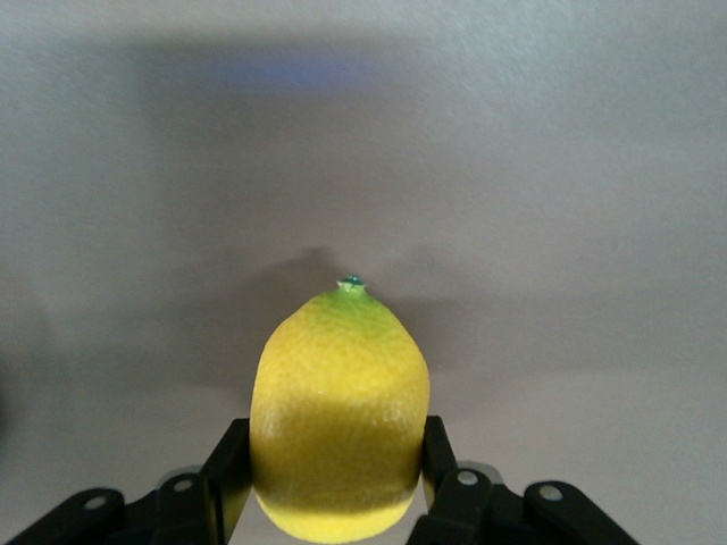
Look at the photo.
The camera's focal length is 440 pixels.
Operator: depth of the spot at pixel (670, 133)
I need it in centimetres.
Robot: Around 16.2 centimetres.
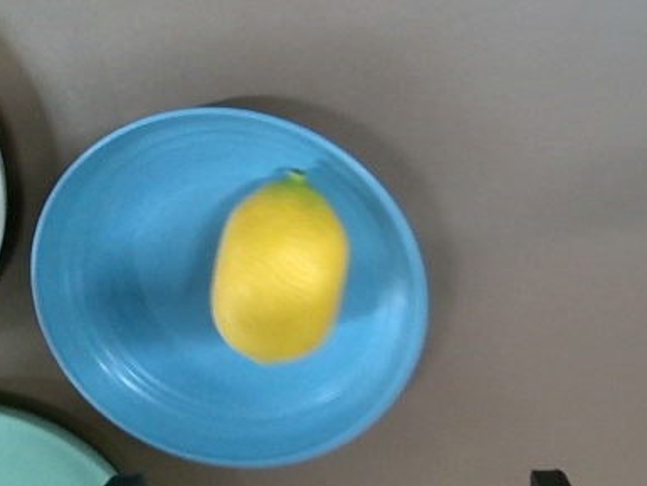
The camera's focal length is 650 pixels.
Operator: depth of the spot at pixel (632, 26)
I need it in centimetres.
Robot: Around 29.2 centimetres.
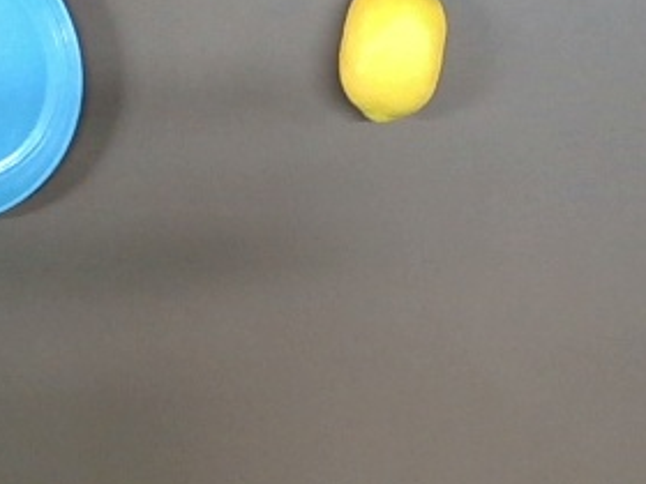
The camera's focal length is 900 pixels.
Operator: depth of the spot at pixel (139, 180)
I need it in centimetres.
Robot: Around 58.8 centimetres.
